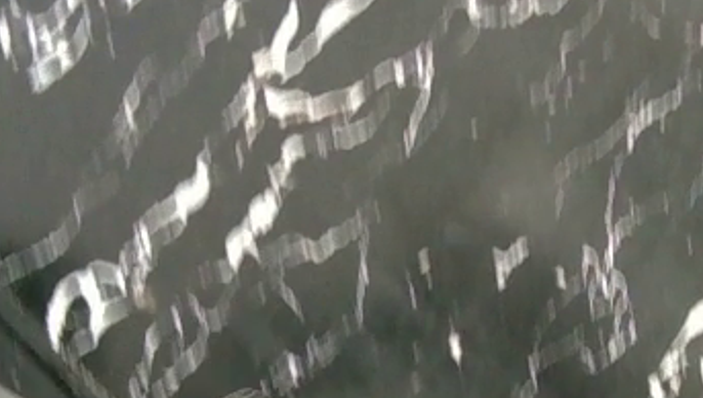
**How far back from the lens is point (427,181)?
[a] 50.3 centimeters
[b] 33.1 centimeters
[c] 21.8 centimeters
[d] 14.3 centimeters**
b

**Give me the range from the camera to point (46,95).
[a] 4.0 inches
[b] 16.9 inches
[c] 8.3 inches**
b

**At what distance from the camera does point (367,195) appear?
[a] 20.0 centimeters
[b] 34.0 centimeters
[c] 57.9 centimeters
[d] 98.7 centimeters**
b

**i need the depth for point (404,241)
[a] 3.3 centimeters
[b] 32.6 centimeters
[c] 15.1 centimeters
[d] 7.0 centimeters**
b

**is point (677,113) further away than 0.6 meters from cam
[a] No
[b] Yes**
a

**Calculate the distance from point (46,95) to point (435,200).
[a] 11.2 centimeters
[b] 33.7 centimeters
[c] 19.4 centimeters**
c

